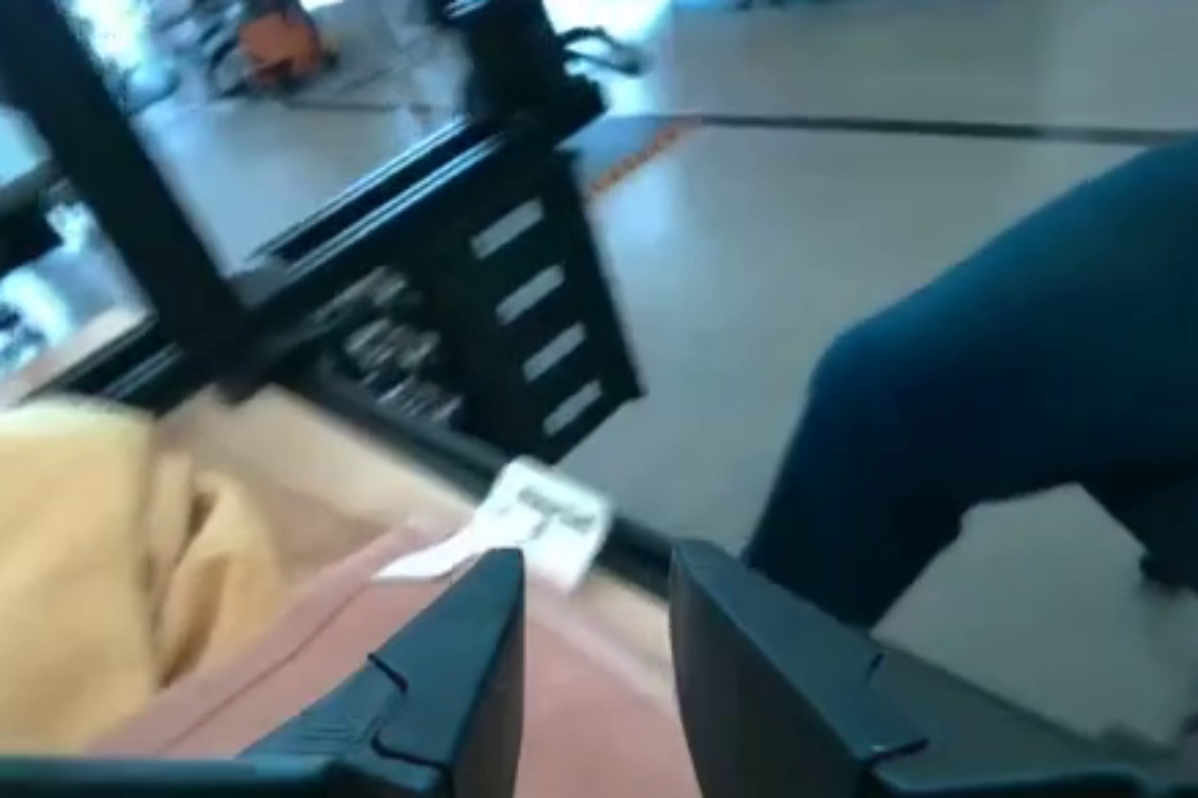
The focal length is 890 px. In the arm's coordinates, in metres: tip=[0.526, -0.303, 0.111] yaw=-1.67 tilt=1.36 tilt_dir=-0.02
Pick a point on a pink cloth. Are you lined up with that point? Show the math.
Pink cloth: pixel (588, 752)
Spot straight below the gripper: below the picture
Gap right in the picture ≈ -0.031 m
Gap up in the picture ≈ 0.051 m
Picture right, in the arm's axes = (cos(yaw), sin(yaw)) = (cos(-1.67), sin(-1.67)) = (-0.099, -0.995)
Picture up, in the arm's axes = (-sin(yaw), cos(yaw)) = (0.995, -0.099)
Move = gap right × picture right + gap up × picture up = -0.031 × (-0.099, -0.995) + 0.051 × (0.995, -0.099) = (0.054, 0.026) m
New position = tip + move = (0.526, -0.303) + (0.054, 0.026) = (0.580, -0.277) m
Length of the move = √(0.054² + 0.026²) = 0.060 m
Lined up (within 0.02 m)? 0.060 ≥ 0.02, so no
